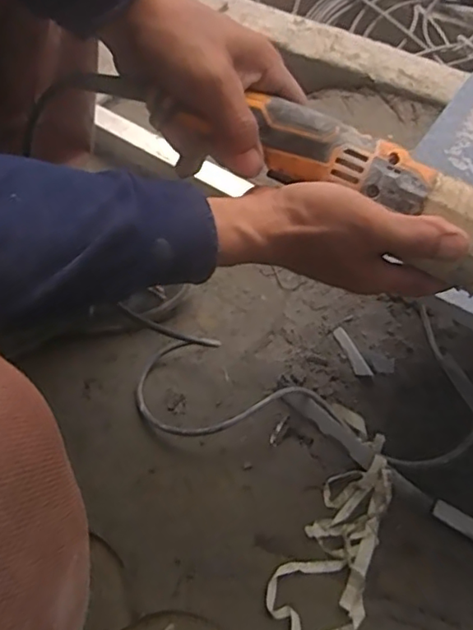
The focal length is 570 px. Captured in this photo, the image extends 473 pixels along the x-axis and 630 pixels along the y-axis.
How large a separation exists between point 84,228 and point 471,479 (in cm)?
49.5

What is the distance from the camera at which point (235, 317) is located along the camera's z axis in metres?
0.73

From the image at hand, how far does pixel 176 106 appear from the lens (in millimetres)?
376

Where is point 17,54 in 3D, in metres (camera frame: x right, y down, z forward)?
(-0.186, -0.221, 0.484)

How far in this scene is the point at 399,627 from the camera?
522 mm

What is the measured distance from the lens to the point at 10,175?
0.31 meters

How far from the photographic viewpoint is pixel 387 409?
25.93 inches

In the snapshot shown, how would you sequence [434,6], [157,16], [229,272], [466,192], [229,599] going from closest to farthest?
[157,16] < [466,192] < [229,599] < [229,272] < [434,6]

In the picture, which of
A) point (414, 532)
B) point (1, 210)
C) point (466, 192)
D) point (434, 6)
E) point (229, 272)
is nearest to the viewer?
point (1, 210)

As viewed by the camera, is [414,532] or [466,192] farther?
[414,532]

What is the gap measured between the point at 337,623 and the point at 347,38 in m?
1.00

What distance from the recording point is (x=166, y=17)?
0.35 meters

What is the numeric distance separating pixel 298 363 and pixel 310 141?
0.34 m

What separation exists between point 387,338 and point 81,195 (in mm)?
496

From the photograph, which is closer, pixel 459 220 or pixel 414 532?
pixel 459 220

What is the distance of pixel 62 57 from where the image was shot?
51.0 centimetres

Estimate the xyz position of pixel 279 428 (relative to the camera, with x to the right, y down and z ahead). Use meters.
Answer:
(0.046, 0.124, 0.627)

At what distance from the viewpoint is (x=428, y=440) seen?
0.63 metres

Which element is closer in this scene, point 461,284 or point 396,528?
point 461,284

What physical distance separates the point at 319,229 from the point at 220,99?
9.9cm

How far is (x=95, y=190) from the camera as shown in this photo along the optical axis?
329 mm

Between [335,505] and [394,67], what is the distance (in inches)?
31.94

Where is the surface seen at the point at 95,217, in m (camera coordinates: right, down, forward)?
(-0.079, -0.054, 0.317)
